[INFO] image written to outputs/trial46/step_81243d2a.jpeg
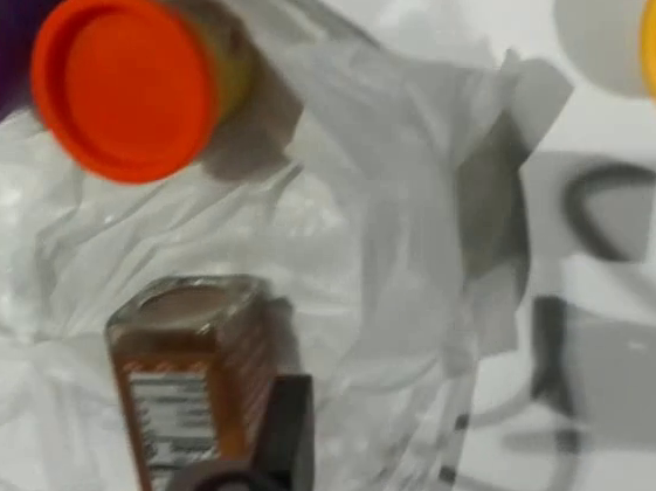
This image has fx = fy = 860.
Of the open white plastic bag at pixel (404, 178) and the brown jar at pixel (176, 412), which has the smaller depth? the open white plastic bag
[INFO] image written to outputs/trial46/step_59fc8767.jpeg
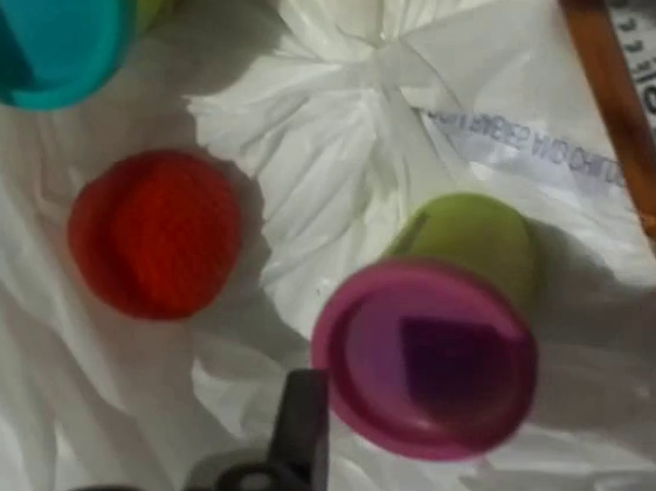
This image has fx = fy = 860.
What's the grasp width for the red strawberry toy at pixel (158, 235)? approximately 4.5 cm
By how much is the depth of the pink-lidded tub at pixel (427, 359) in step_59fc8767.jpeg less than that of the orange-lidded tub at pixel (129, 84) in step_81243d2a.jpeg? 5.3 cm
